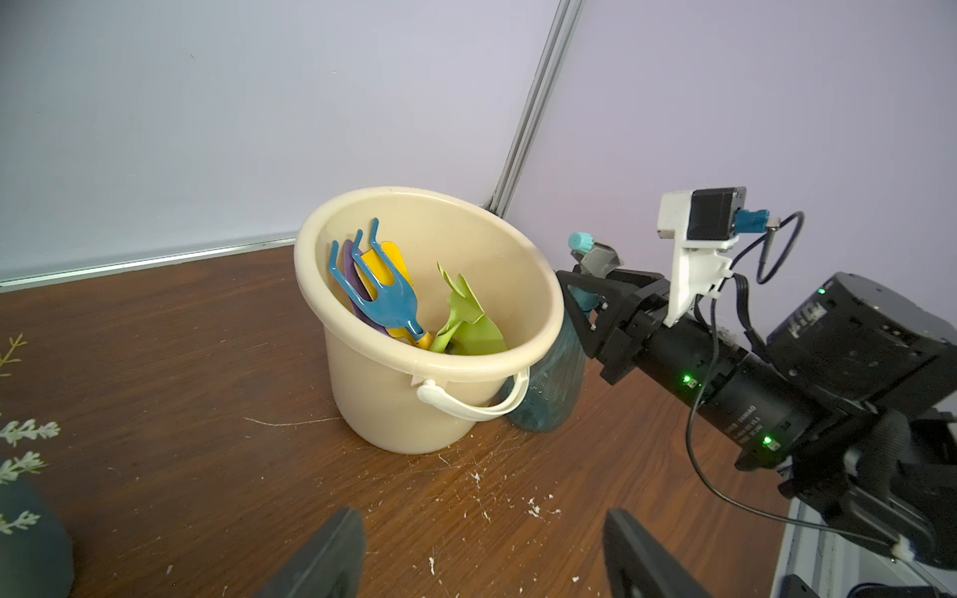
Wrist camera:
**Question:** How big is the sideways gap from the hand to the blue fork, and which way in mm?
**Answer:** left: 80 millimeters

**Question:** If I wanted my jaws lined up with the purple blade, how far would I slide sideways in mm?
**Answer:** left: 111 millimeters

